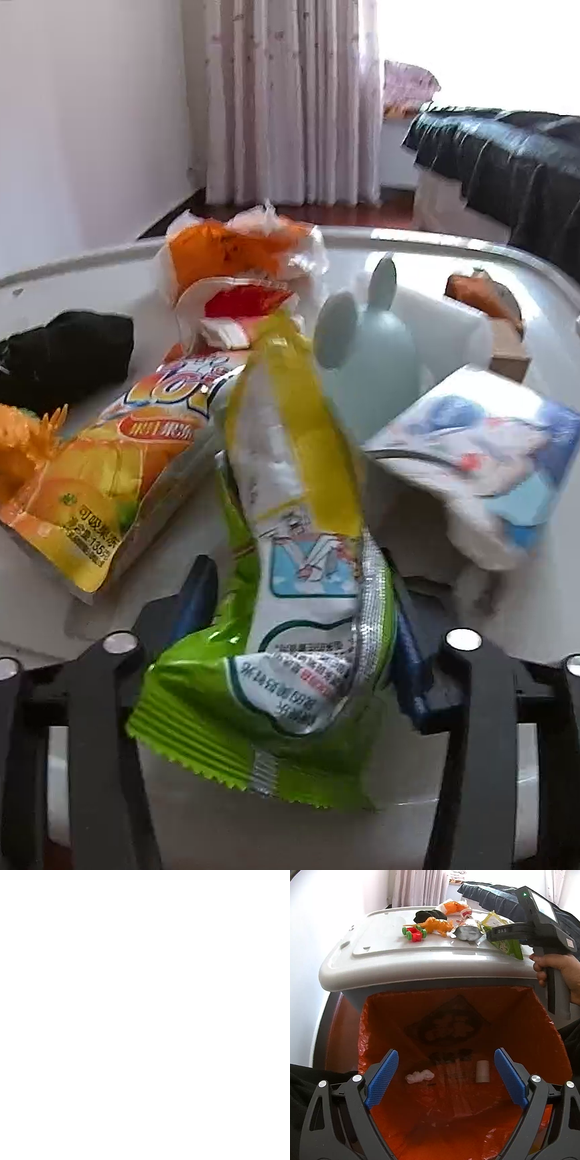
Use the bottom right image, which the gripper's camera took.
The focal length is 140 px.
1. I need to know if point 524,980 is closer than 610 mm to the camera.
Yes.
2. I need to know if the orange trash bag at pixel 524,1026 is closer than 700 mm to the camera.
Yes.
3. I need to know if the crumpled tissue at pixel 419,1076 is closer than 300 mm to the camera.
No.
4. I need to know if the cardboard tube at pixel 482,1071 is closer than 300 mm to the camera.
No.
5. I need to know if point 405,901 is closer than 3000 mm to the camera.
Yes.
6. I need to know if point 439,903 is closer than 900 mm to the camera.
No.
